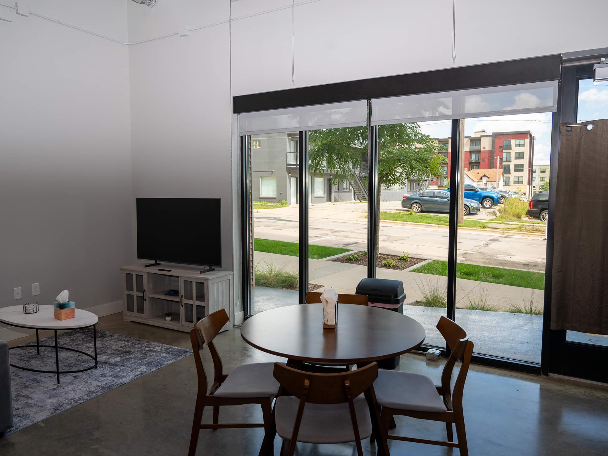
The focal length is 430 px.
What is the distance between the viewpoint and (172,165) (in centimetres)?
552

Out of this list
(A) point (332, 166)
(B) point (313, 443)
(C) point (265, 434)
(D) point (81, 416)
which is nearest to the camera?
(B) point (313, 443)

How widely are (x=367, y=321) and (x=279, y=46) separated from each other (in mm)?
3248

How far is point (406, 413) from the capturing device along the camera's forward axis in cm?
235

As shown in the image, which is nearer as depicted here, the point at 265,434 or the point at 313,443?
the point at 313,443

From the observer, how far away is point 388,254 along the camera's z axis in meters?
4.40

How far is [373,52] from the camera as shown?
4.18 meters

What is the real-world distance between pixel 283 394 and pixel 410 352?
212 centimetres

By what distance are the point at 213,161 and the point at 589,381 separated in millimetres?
4304

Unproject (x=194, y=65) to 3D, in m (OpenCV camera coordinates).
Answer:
(-1.32, -1.96, 5.24)

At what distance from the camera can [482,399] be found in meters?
3.30

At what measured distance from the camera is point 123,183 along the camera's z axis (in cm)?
579

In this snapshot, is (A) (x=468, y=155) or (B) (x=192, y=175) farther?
(B) (x=192, y=175)

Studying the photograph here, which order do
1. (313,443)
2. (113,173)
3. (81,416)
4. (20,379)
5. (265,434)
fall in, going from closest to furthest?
(313,443) → (265,434) → (81,416) → (20,379) → (113,173)

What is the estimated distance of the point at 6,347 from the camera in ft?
9.22

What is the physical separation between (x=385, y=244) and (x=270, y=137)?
5.85 feet

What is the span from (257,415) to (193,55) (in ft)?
13.7

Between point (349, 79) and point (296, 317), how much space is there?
2.57 m

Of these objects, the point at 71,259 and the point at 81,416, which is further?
the point at 71,259

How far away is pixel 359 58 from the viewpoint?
426cm

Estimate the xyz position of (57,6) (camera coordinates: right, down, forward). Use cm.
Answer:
(-280, -252, 492)

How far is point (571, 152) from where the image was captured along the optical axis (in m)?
3.43

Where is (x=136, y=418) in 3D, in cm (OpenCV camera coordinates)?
(-118, 134, 306)
